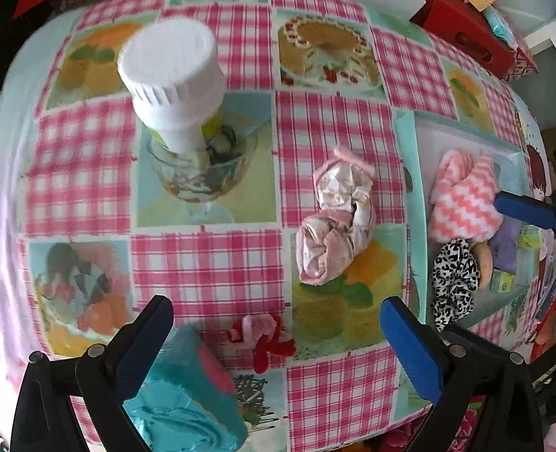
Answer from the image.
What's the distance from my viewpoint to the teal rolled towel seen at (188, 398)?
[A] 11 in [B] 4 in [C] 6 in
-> B
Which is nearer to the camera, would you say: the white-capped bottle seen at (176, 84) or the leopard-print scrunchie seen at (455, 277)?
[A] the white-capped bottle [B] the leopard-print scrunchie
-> A
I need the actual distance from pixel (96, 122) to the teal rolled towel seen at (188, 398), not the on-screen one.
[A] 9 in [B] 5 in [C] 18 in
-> A
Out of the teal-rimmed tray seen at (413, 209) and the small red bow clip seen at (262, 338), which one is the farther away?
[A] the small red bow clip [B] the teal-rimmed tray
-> B
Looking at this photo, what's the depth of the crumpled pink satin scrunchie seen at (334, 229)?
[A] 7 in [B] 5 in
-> A
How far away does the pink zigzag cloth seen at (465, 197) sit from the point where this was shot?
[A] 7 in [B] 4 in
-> A
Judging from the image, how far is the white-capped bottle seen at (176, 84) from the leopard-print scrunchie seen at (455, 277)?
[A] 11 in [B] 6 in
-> A
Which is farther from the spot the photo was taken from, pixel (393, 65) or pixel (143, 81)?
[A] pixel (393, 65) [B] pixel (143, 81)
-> A
